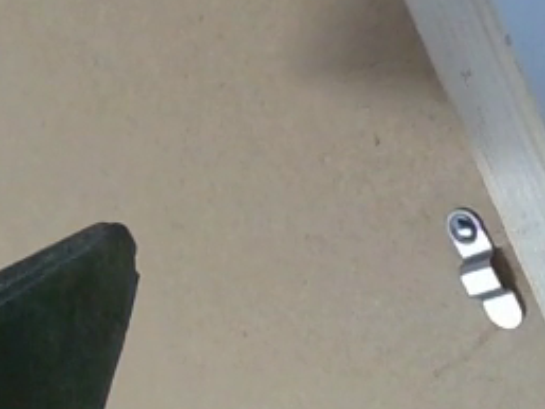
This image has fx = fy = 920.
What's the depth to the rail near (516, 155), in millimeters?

142 millimeters.

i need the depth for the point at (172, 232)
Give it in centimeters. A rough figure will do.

22 centimeters.

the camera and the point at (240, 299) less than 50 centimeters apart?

Yes.

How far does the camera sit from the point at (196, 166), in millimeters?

208 millimeters.

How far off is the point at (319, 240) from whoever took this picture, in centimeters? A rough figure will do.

19 centimeters.

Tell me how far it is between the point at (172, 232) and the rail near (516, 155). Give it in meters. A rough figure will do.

0.10 meters.

